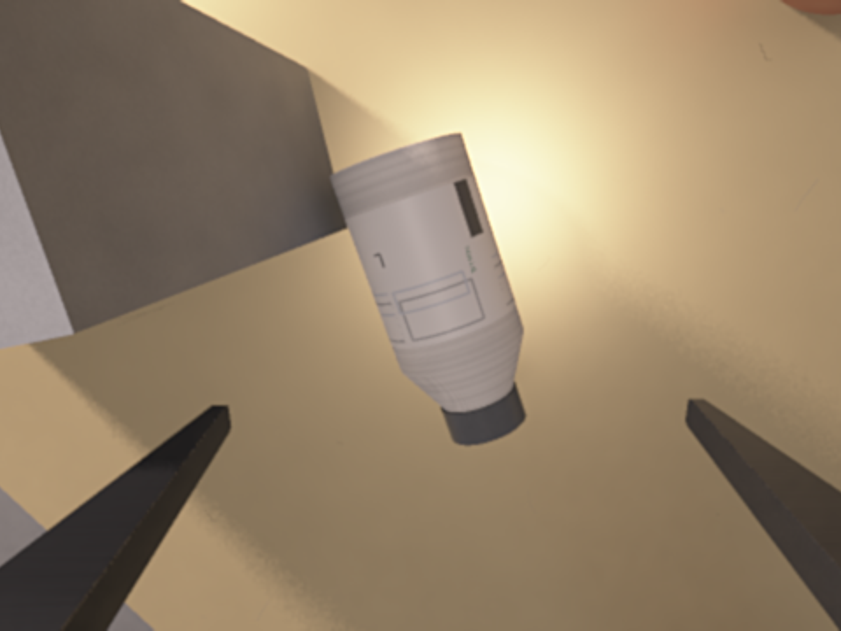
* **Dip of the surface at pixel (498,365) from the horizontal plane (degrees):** 45
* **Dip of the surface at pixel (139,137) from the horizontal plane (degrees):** 90
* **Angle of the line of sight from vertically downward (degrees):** 16
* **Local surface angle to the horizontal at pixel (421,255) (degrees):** 2
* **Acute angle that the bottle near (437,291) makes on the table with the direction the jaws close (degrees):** 72
